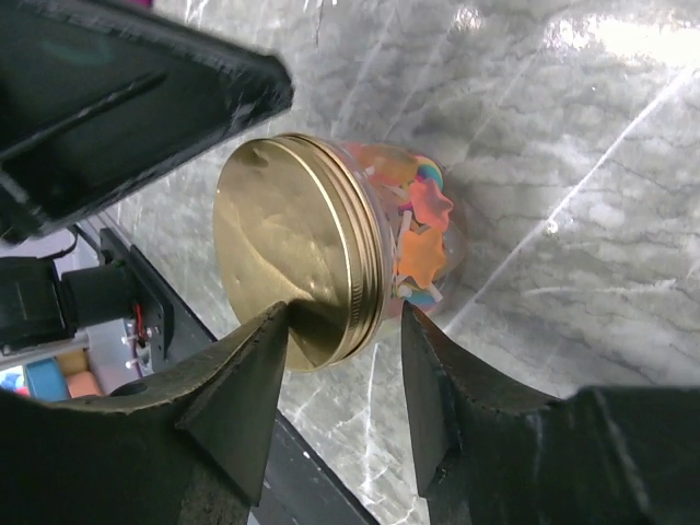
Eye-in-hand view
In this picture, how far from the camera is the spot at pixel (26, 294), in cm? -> 39.1 cm
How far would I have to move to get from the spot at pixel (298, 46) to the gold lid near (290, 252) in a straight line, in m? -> 0.136 m
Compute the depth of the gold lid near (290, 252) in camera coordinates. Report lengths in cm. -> 13.8 cm
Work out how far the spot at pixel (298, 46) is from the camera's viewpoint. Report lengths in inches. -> 8.7 in
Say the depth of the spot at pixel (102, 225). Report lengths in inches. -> 21.6 in
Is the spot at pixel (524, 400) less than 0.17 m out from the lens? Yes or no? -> Yes
